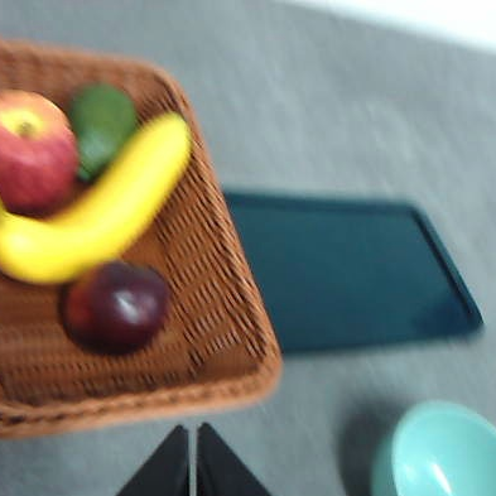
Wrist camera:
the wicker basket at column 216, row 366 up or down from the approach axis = Down.
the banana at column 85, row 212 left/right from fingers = Left 7.2 centimeters.
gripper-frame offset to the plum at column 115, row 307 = Left 4.6 centimeters, then down 4.6 centimeters, then forward 20.1 centimeters.
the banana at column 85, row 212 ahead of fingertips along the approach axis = 26.7 centimeters.
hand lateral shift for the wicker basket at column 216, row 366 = Right 1.4 centimeters.
